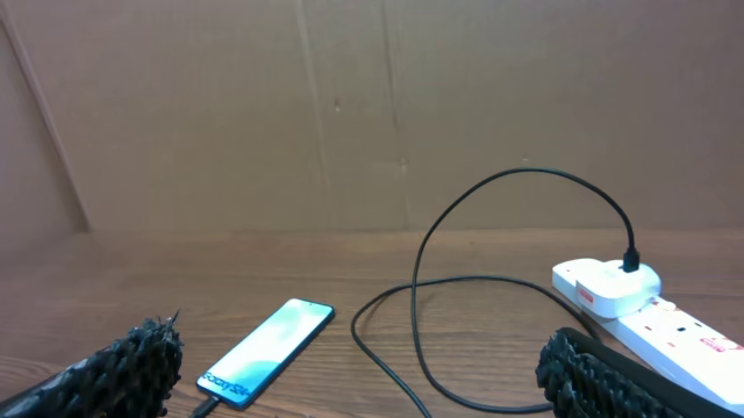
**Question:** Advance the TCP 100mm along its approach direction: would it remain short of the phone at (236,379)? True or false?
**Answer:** true

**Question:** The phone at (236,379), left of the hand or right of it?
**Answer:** Hmm, left.

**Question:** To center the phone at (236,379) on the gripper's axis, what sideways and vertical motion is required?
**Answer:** The gripper should go 135mm left and 245mm down.

